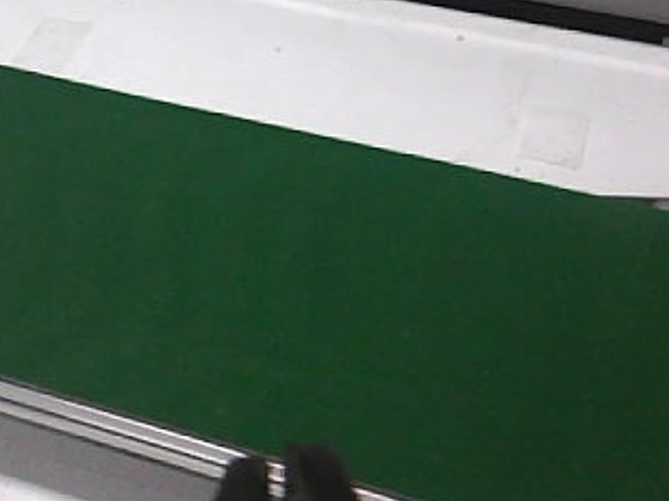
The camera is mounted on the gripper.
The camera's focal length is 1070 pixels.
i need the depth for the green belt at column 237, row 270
15 inches
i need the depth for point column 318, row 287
15 inches
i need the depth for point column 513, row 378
14 inches
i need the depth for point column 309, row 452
4 inches
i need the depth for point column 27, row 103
18 inches
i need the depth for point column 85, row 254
16 inches
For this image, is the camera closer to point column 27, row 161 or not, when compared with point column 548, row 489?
no
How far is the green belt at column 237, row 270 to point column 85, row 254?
2 inches
